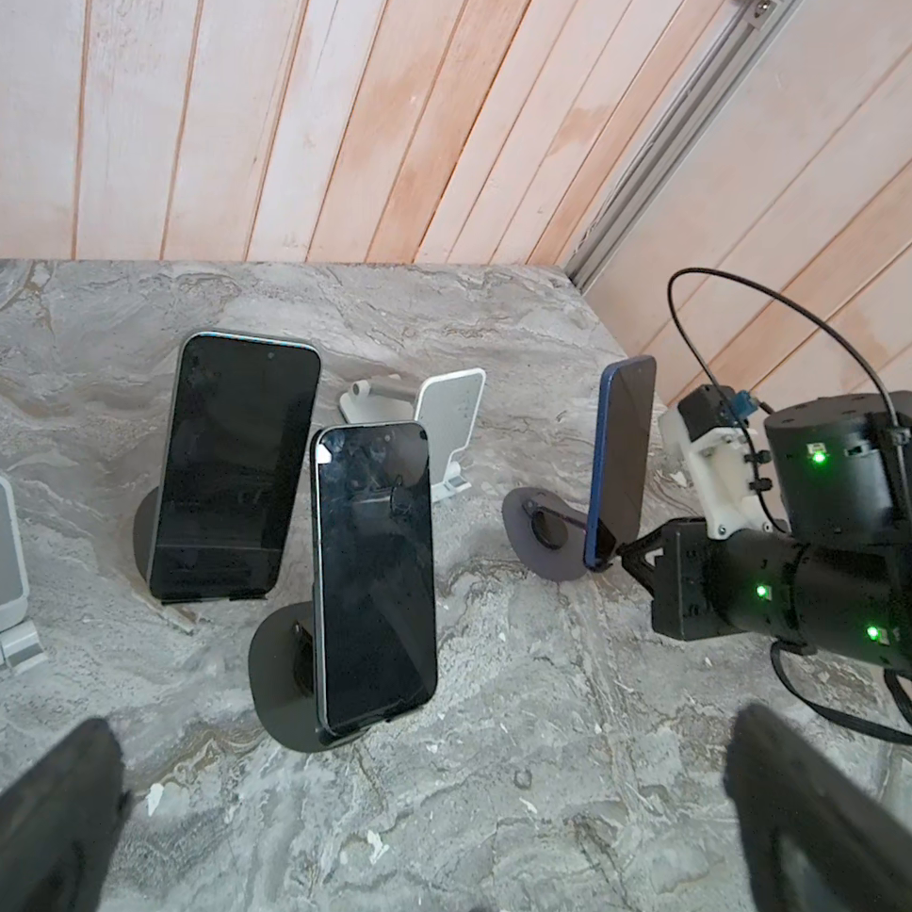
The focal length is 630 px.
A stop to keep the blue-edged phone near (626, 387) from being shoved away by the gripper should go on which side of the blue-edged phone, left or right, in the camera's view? Right.
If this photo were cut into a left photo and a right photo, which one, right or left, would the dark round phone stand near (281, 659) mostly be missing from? Right.
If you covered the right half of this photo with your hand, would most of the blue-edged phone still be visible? No.
